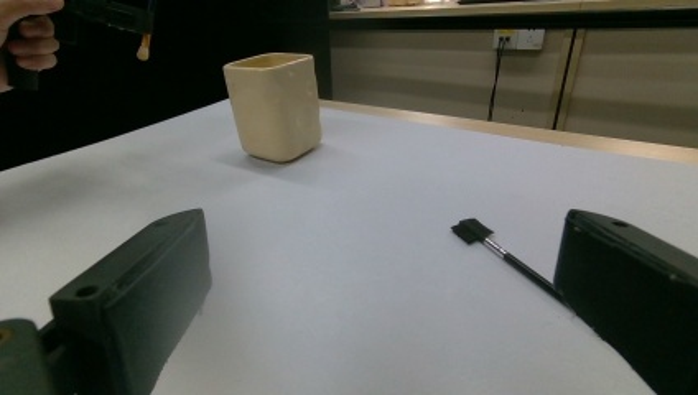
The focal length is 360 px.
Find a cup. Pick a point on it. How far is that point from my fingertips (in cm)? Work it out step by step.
Where the fingertips would meet: pixel (376, 217), depth ≈ 11.2 cm
Cup: pixel (270, 78), depth ≈ 36.7 cm
Forward = object depth - fingertip depth = 36.7 - 11.2 = 25.5 cm
Right of the fingertips ≈ -8.8 cm
Down from the fingertips ≈ -12.8 cm
Straight-line distance = sqrt(forward^2 + right^2 + down^2) = sqrt(25.5^2 + (-8.8)^2 + (-12.8)^2) = 29.9 cm
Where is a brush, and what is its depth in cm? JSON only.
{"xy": [471, 231], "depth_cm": 27.8}
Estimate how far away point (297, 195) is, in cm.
35.7
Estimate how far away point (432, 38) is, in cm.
147.4
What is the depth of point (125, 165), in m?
0.461
